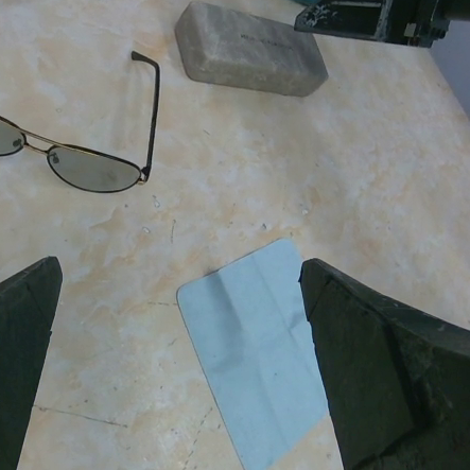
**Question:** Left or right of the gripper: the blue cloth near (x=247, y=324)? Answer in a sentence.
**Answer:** Relative to the gripper, the blue cloth near (x=247, y=324) is on the right.

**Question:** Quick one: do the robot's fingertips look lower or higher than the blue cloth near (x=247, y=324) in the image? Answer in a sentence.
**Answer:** In the image, the robot's fingertips appear higher than the blue cloth near (x=247, y=324).

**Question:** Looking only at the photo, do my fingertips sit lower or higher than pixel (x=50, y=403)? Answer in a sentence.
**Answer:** The fingertips are higher in the photo.

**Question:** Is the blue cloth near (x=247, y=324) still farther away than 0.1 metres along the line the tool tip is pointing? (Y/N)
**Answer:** N.

